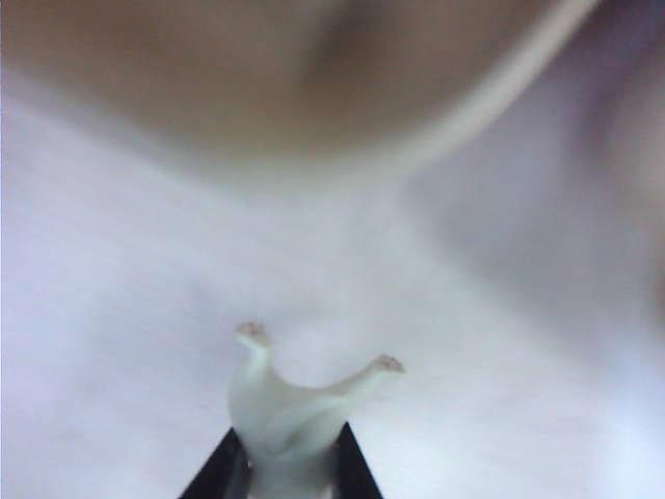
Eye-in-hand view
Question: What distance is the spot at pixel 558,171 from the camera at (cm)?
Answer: 12.5

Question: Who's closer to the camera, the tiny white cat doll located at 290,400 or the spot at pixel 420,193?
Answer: tiny white cat doll located at 290,400

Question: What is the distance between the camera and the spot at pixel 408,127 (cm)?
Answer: 12.0

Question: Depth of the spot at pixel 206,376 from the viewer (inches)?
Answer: 5.6

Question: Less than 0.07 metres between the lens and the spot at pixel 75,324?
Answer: nope

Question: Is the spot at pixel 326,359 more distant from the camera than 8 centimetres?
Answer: yep

